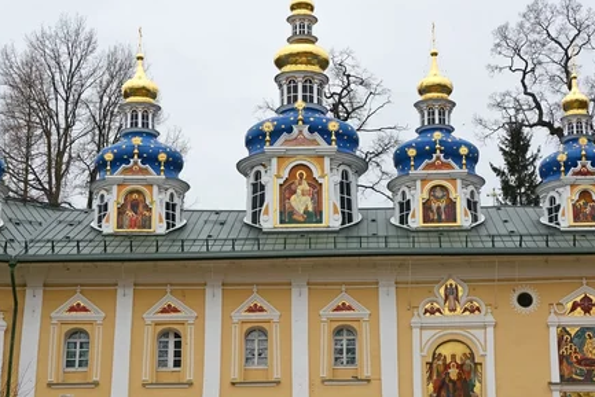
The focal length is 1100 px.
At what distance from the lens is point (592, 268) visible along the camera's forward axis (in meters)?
25.2

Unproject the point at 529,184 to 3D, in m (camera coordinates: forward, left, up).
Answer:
(39.74, -8.47, 0.50)

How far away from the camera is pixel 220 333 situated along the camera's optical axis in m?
25.6

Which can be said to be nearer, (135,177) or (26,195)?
(135,177)

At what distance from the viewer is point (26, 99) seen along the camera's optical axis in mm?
36845

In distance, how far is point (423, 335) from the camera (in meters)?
25.2

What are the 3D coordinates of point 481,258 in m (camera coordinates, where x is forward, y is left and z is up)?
(25.28, -4.26, -1.40)

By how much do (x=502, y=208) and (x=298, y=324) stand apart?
686 cm

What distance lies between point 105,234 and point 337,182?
5904 mm

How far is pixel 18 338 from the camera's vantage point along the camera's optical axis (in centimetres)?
2585

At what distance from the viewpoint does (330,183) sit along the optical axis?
89.2 ft

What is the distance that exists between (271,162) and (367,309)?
461 centimetres

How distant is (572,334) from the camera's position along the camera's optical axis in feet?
81.8

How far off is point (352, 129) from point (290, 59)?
9.76 ft

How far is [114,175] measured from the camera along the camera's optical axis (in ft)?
91.8

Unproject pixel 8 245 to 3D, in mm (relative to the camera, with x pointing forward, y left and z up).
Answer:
(26591, 6928, -1122)

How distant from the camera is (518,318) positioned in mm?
25146

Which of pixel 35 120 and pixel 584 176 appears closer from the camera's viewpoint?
pixel 584 176

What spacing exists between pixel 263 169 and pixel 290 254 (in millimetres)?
3466

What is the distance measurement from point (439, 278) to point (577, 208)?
438 cm

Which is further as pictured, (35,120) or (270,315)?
(35,120)
